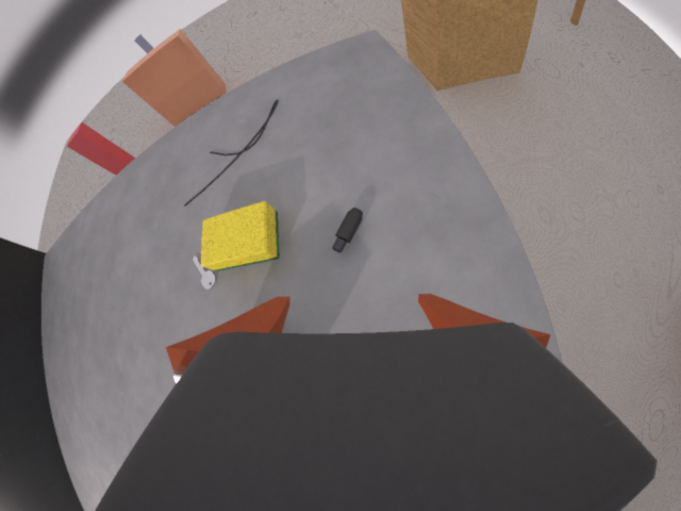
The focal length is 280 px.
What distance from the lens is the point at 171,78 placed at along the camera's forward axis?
53.05 inches

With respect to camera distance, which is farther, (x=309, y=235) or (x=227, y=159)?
(x=227, y=159)

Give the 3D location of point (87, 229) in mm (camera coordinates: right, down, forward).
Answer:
(-595, -61, 455)

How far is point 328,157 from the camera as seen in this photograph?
0.316 meters

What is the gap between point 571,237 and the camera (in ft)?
2.912

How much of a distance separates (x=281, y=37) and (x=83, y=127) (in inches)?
64.06

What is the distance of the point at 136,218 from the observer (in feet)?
1.293

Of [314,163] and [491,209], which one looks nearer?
[491,209]

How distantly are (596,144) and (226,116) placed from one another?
65.70 inches

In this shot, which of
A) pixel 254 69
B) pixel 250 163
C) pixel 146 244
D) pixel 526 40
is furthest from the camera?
pixel 254 69

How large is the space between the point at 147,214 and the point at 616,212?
5.618 feet

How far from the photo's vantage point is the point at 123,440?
0.299m

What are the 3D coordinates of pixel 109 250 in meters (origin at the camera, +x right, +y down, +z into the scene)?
(-0.448, -0.009, 0.403)

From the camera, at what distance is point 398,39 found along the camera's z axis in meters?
1.393

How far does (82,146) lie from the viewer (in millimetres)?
1145

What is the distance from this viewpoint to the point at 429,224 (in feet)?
0.873

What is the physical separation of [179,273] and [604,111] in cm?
209.1
